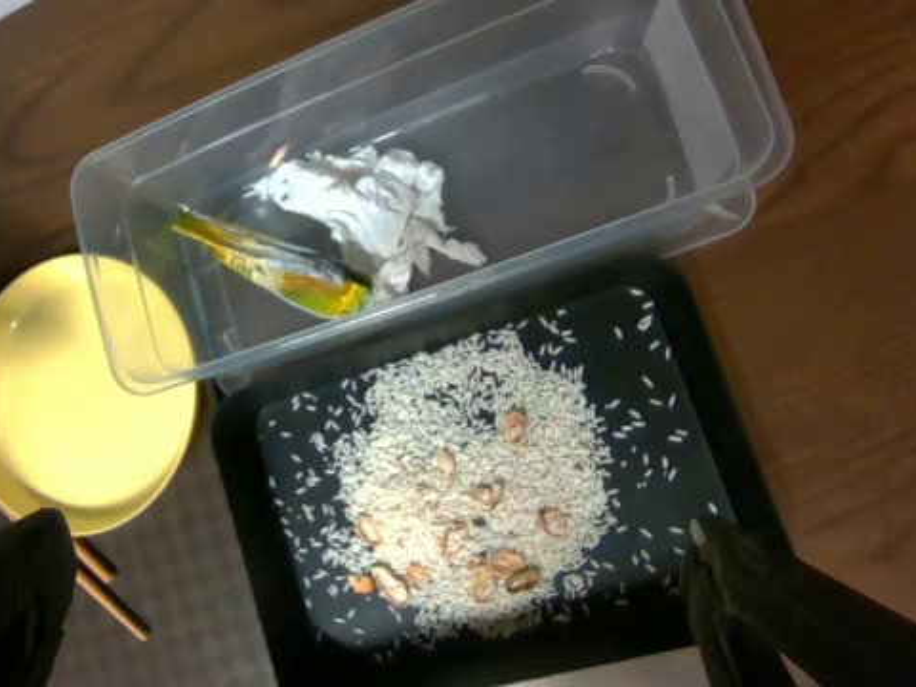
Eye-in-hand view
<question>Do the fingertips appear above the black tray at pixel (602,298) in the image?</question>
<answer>no</answer>
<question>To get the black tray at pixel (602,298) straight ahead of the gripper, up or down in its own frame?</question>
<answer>down</answer>
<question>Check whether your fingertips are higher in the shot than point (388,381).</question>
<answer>no</answer>
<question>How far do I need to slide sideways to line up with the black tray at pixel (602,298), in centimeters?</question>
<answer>right by 12.8 cm</answer>
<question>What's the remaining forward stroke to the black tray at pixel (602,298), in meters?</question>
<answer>around 0.255 m</answer>
